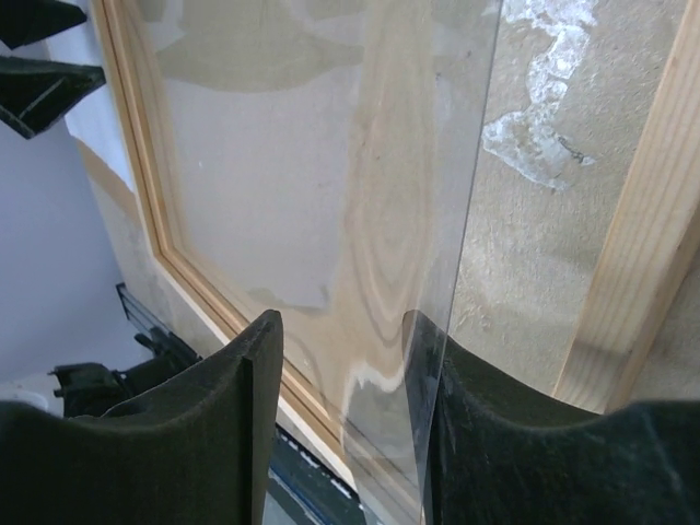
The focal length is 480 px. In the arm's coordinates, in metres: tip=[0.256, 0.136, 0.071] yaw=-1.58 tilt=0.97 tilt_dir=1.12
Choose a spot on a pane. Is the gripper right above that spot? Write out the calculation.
Pane: pixel (314, 97)
Spot straight below the gripper: (469, 261)
Gap right in the image ~ -0.095 m
Gap up in the image ~ 0.046 m
Image right, in the arm's axes = (cos(yaw), sin(yaw)) = (cos(-1.58), sin(-1.58)) = (-0.009, -1.000)
Image up, in the arm's axes = (-sin(yaw), cos(yaw)) = (1.000, -0.009)
Move = gap right * image right + gap up * image up = -0.095 * (-0.009, -1.000) + 0.046 * (1.000, -0.009) = (0.047, 0.095) m
Target = tip + move = (0.256, 0.136) + (0.047, 0.095) = (0.303, 0.231) m
Distance to move = sqrt(0.047**2 + 0.095**2) = 0.106 m
Lined up (within 0.02 m)? 0.106 >= 0.02, so no
